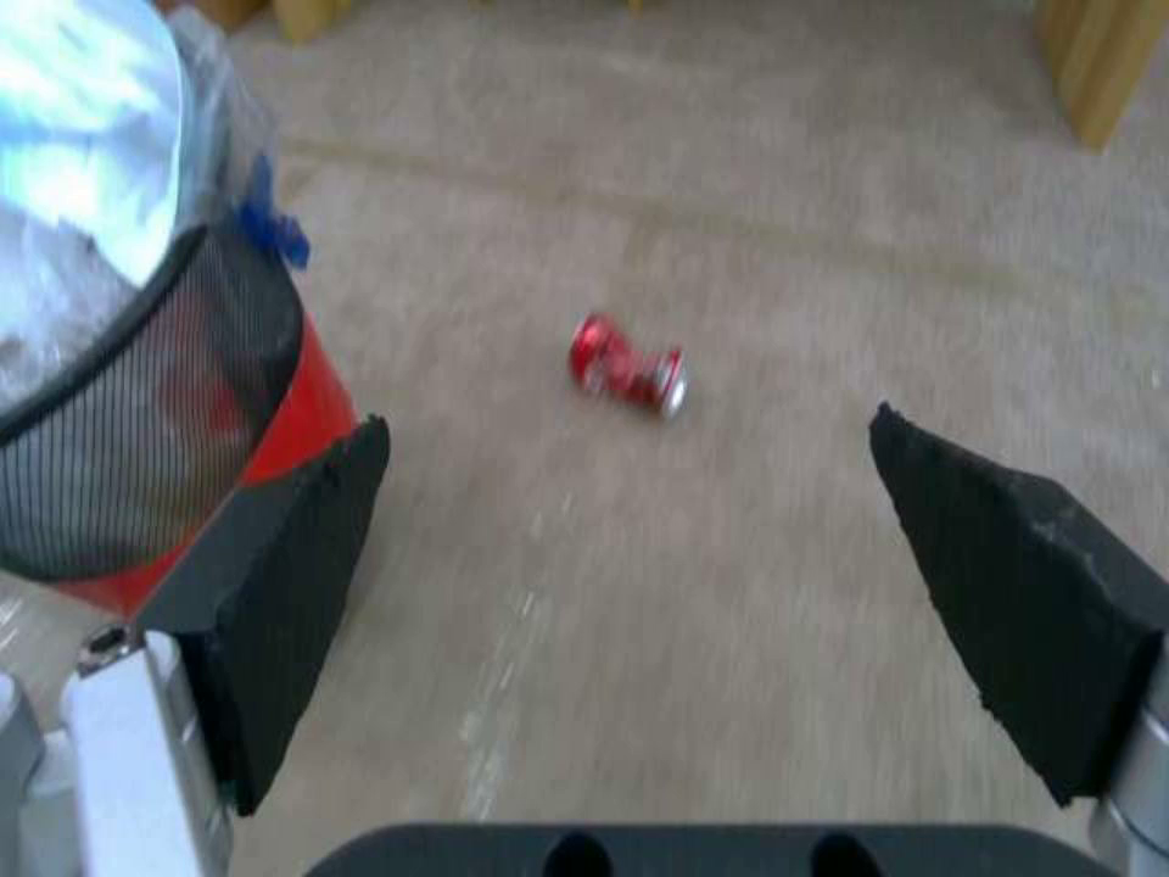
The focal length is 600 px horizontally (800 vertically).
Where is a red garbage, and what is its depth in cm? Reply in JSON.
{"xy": [626, 364], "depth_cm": 59.3}
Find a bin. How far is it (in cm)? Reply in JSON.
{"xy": [160, 403], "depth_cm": 27.1}
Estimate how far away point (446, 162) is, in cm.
89.7
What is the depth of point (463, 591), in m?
0.522
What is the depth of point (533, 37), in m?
1.112
